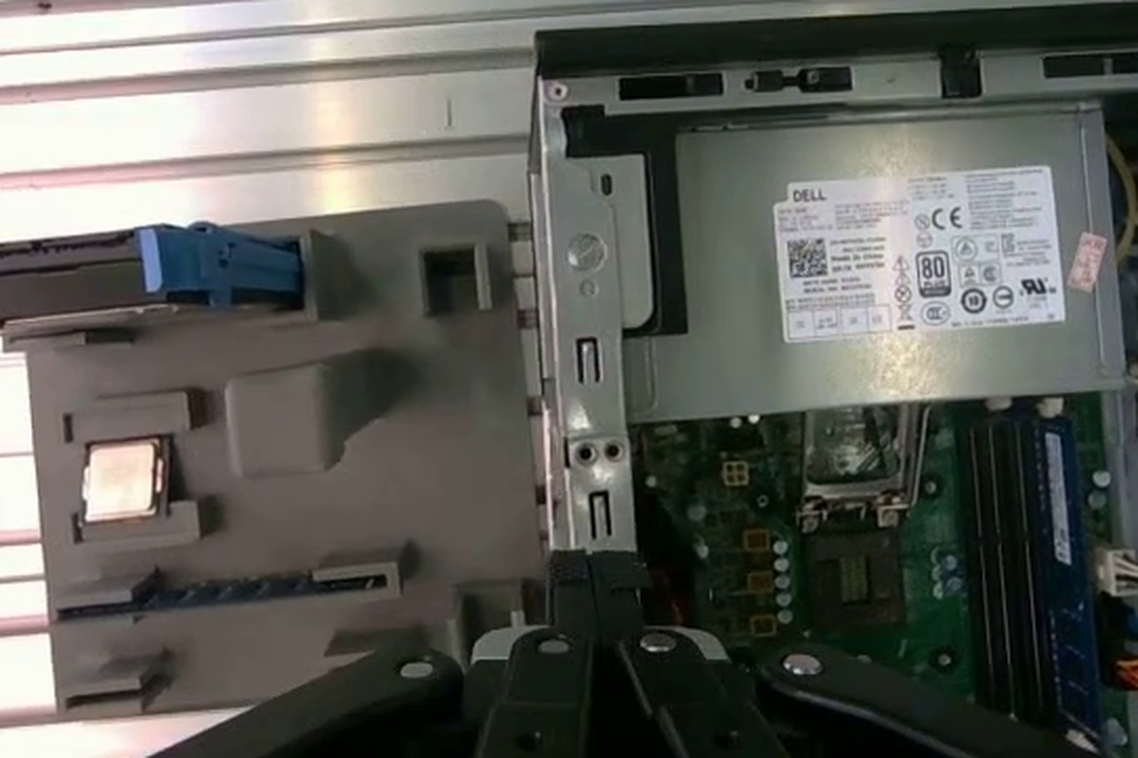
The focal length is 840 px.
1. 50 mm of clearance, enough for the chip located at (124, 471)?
Yes
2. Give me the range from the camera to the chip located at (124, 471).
0.355 m or so.
